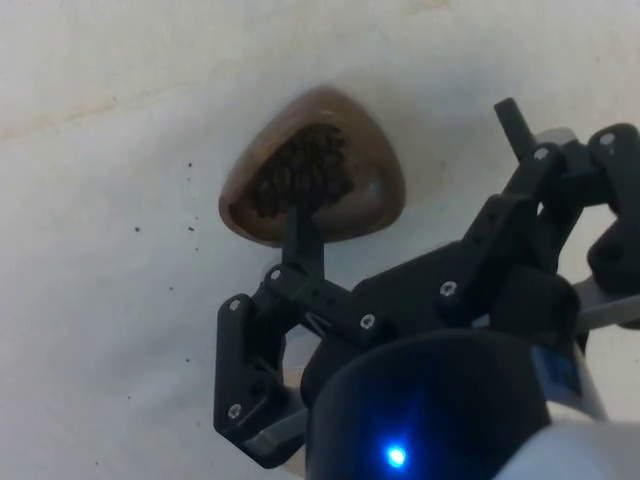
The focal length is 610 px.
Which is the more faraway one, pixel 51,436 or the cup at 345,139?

Pixel 51,436

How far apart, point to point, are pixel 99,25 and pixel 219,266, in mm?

Approximately 143 mm

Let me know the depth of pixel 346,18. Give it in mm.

Approximately 259 mm

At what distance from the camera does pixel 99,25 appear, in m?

Approximately 0.273 m

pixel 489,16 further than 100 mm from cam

Yep

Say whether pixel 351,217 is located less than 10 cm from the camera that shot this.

Nope

